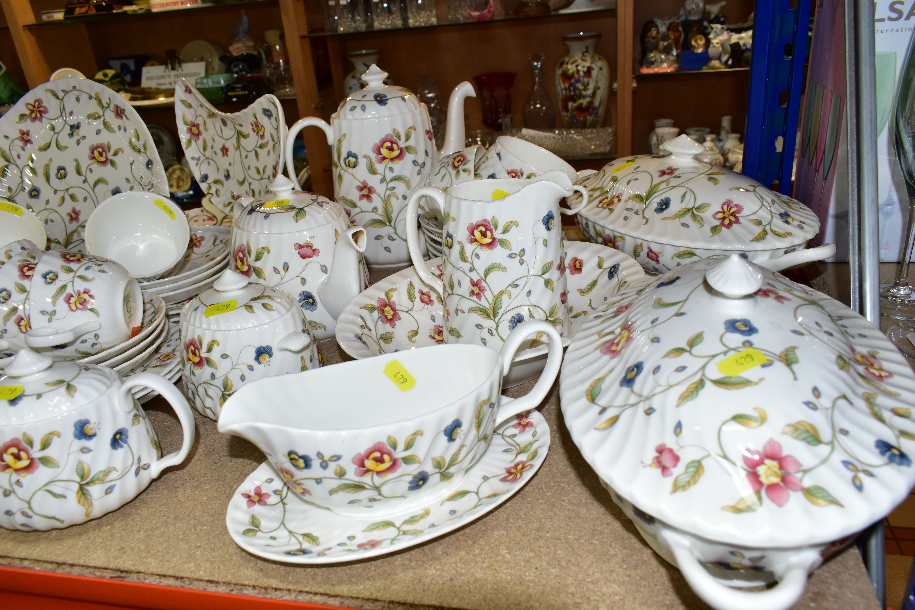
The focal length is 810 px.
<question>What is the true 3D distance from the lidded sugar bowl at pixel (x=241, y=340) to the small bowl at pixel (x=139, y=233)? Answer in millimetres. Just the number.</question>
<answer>284</answer>
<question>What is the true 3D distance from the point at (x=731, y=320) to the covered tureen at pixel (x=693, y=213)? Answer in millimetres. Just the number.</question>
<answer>219</answer>
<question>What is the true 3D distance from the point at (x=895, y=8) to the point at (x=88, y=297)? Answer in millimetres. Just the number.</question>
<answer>657</answer>
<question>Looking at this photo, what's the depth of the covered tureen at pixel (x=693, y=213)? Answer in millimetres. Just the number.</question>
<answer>656</answer>
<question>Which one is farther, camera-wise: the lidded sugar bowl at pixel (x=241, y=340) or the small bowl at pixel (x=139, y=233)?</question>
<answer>small bowl</answer>
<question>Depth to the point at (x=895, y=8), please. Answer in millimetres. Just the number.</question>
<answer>625</answer>
